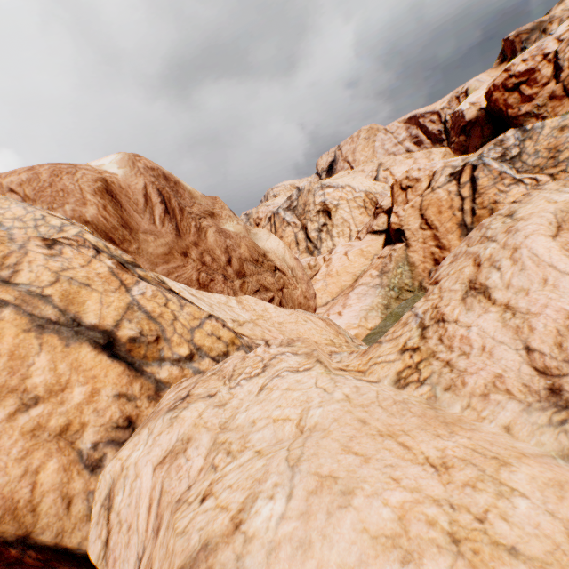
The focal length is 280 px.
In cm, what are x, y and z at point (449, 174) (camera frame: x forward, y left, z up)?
(1891, -1096, 730)

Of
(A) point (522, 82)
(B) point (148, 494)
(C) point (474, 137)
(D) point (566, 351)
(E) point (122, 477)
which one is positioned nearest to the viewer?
(D) point (566, 351)

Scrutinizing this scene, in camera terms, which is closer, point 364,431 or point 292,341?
point 364,431

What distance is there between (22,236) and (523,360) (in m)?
8.54

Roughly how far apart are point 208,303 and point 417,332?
880cm

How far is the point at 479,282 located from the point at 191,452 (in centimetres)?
433

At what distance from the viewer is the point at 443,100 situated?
2911 inches

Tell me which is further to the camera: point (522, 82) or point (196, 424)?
point (522, 82)

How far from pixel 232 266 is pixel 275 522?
12.3m

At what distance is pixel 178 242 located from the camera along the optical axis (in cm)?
1192

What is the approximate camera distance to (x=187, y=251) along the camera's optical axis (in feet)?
39.7

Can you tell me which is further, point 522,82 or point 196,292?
point 522,82

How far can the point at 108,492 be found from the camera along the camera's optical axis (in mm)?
4023

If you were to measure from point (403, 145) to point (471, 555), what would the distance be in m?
93.3

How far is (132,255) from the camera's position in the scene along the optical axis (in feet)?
35.0

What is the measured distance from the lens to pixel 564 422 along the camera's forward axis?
2.40m

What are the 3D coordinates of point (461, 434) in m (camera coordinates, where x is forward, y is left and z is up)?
(2.50, -1.56, -1.32)

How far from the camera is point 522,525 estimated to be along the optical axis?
169cm

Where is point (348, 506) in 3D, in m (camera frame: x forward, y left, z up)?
(2.04, -0.46, -1.59)

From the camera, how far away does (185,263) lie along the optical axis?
11.7m

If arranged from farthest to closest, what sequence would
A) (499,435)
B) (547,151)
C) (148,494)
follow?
(547,151) → (148,494) → (499,435)

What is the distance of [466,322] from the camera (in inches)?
145

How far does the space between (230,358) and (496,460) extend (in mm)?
4234
